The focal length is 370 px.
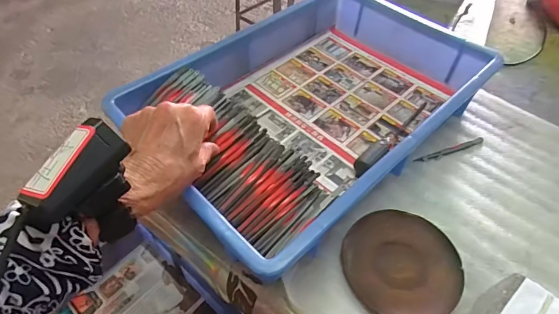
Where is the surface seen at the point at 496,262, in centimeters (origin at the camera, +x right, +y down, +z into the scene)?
(22.6, 11.0, 38.8)

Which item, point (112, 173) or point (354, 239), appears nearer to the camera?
point (112, 173)

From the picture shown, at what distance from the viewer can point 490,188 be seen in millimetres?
447

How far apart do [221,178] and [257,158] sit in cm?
4.3

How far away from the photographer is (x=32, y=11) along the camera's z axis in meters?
1.647

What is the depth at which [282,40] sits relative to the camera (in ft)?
1.902

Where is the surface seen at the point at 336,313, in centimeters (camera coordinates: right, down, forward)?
(5.1, 14.0, 33.6)

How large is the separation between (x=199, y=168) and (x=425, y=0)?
62.0 cm

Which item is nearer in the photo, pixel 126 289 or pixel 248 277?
pixel 248 277

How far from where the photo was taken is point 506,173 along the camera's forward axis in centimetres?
46.3

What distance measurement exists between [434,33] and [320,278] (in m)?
0.387

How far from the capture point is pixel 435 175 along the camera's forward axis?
17.93 inches

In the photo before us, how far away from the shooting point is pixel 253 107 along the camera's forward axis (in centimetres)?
52.2

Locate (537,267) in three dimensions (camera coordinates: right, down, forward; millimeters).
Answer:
(267, 115, 387)

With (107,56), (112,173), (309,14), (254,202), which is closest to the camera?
(112,173)

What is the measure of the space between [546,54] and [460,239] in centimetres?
43.4

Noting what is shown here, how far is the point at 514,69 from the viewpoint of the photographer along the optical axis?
0.609m

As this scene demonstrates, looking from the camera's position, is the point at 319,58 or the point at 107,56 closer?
the point at 319,58

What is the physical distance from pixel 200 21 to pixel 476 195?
1.483m

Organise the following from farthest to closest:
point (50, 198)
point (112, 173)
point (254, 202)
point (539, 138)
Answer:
point (539, 138) > point (254, 202) > point (112, 173) > point (50, 198)

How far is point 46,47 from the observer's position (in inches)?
58.06

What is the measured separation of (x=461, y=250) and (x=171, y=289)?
474mm

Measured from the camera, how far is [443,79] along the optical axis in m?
0.554
